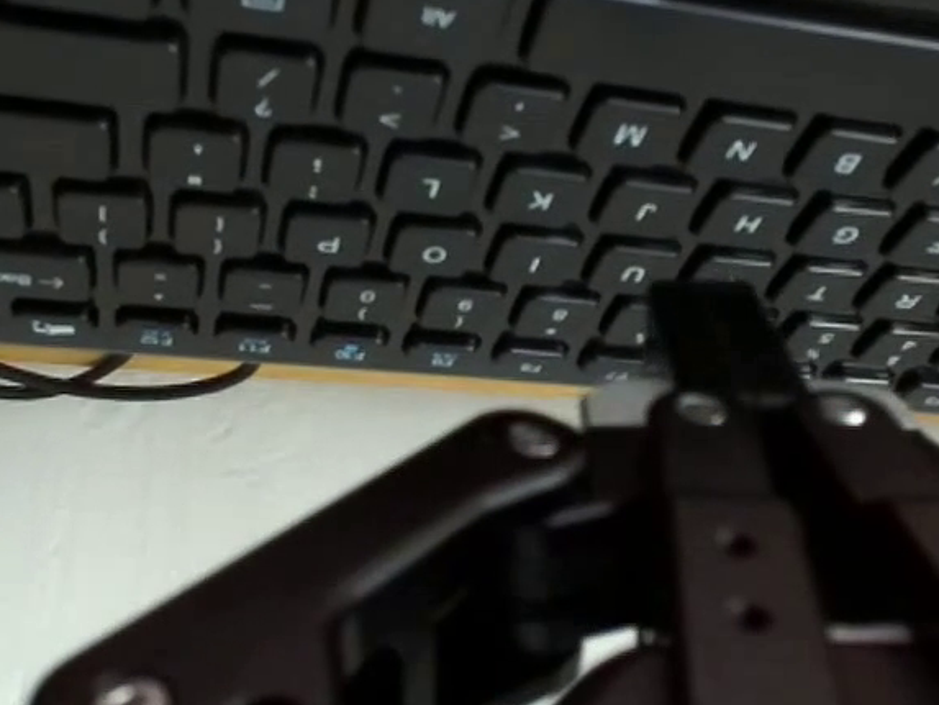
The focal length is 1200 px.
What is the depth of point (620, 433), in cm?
13.2
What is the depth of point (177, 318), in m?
0.23
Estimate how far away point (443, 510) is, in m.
0.11
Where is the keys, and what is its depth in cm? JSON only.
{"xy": [541, 192], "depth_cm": 20.0}
